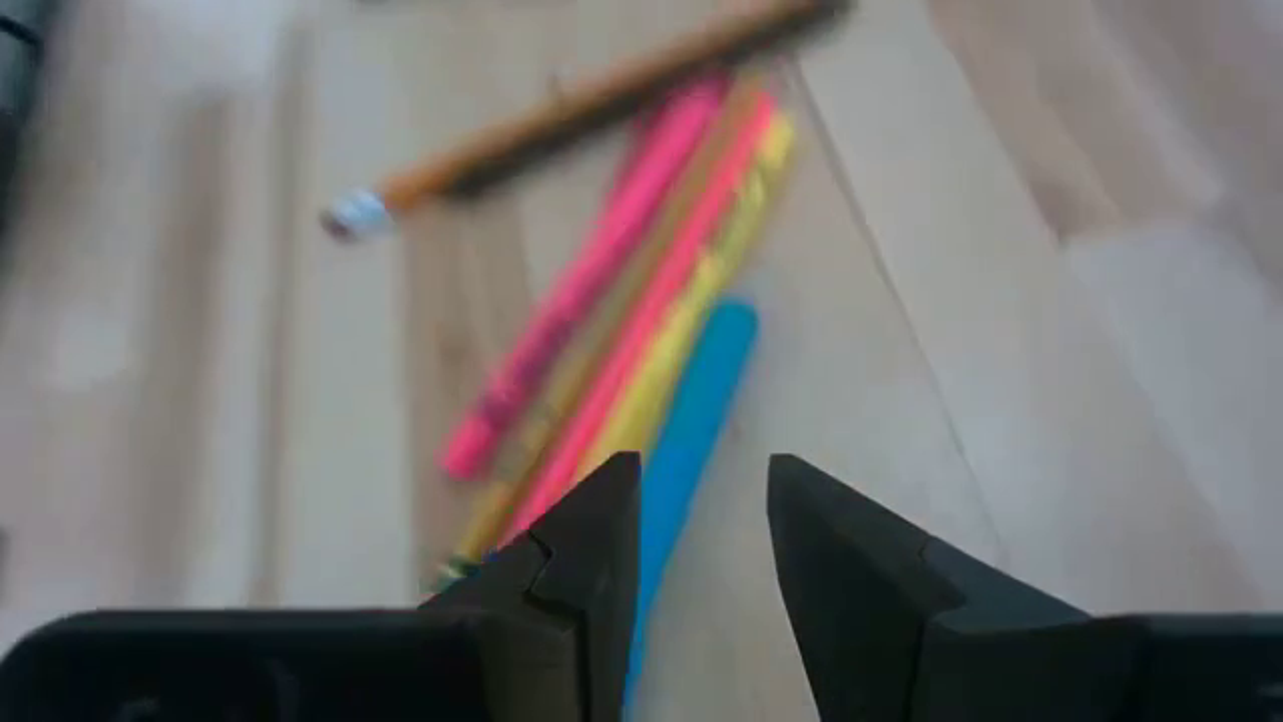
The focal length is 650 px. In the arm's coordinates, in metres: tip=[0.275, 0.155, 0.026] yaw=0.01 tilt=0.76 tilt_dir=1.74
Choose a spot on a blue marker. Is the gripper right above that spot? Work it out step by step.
Blue marker: at (686, 446)
Spot straight below the gripper: (716, 519)
Gap right in the picture: about -0.006 m
Gap up in the picture: about 0.015 m
Picture right, in the arm's axes = (cos(yaw), sin(yaw)) = (cos(0.01), sin(0.01)) = (1.000, 0.010)
Picture up, in the arm's axes = (-sin(yaw), cos(yaw)) = (-0.010, 1.000)
Move = gap right * picture right + gap up * picture up = -0.006 * (1.000, 0.010) + 0.015 * (-0.010, 1.000) = (-0.006, 0.015) m
Goal = tip + move = (0.275, 0.155) + (-0.006, 0.015) = (0.269, 0.170) m
Length of the move = sqrt((-0.006)^2 + 0.015^2) = 0.016 m
Lined up (within 0.02 m)? 0.016 < 0.02, so yes
